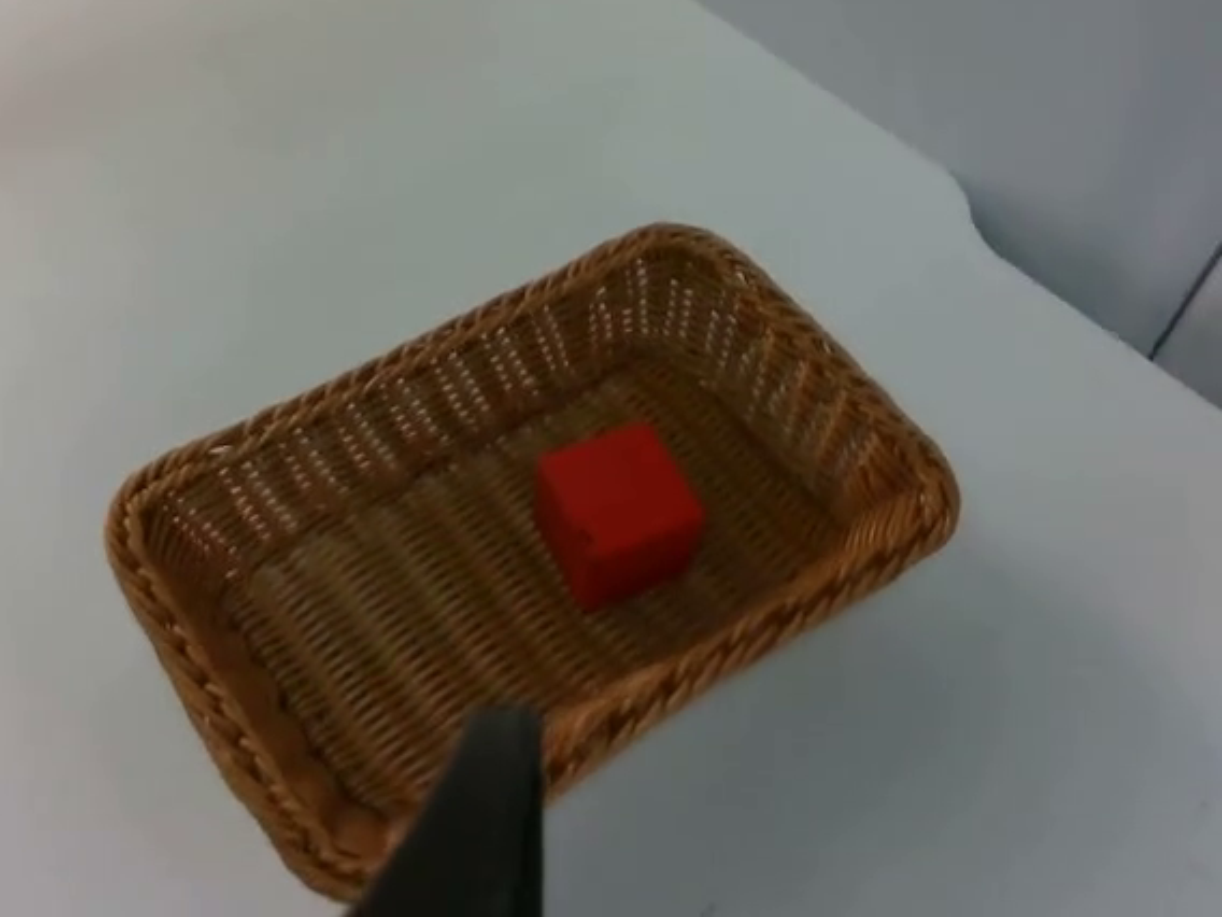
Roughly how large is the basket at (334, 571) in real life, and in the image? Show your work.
Actual size ≈ 29.1 cm
Edge pixels: (189, 711), (858, 370)
Apparent size = sqrt((858 - 189)^2 + (711 - 370)^2) = 751 px
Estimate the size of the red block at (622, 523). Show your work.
Actual size ≈ 6.7 cm
Edge pixels: (583, 441), (653, 586)
Apparent size = sqrt((653 - 583)^2 + (586 - 441)^2) = 161 px
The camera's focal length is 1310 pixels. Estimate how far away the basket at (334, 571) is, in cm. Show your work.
Distance from the camera = focal length * actual size / apparent size = 1310 * 29.1 / 751 = 50.8 cm
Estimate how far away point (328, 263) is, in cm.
64.8
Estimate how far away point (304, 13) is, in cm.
75.7
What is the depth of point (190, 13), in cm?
75.2
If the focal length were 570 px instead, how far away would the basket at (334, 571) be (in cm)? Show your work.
Distance from the camera = focal length * actual size / apparent size = 570 * 29.1 / 751 = 22.1 cm
